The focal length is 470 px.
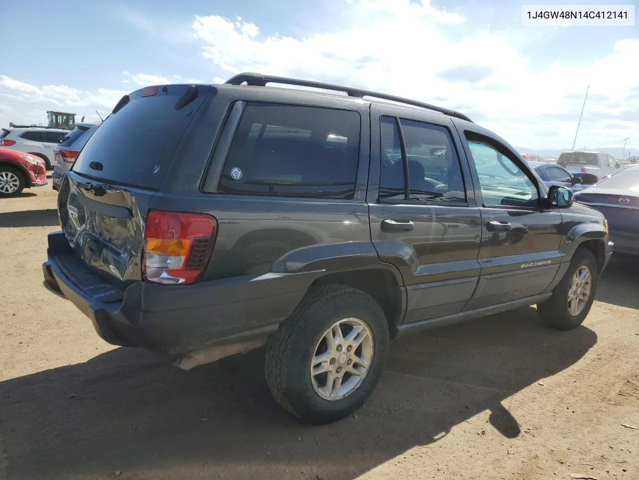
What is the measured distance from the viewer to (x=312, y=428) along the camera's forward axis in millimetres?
2754

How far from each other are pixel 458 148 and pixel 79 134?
8305mm

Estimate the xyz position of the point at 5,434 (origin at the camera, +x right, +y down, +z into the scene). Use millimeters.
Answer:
(-1677, 1039, 2525)

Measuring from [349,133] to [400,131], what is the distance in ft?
1.42

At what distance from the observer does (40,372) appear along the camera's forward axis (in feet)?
10.5

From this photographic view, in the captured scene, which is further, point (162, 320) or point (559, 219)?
point (559, 219)

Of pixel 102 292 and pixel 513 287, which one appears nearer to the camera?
pixel 102 292

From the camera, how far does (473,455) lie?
2621 mm

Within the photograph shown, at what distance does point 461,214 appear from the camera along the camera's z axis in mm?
3232

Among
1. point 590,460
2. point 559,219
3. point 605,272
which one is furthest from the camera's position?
point 605,272

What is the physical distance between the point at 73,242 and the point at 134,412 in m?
1.13

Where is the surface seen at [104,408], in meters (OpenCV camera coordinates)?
(-1.29, 1.01, 2.83)

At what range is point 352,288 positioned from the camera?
9.16 ft

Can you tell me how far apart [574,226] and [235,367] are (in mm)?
3195

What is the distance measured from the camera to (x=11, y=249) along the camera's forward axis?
632 centimetres

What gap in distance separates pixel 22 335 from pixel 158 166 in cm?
237

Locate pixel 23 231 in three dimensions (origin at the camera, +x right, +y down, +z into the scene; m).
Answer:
(-4.69, -0.13, 7.49)

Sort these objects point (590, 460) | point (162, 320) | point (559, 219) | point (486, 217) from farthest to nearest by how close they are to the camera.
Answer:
1. point (559, 219)
2. point (486, 217)
3. point (590, 460)
4. point (162, 320)

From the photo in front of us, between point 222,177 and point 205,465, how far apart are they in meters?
1.44

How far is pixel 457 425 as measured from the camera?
114 inches

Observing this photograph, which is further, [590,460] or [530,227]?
[530,227]

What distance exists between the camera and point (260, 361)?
3.55 meters

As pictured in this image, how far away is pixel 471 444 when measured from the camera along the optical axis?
2.71 metres
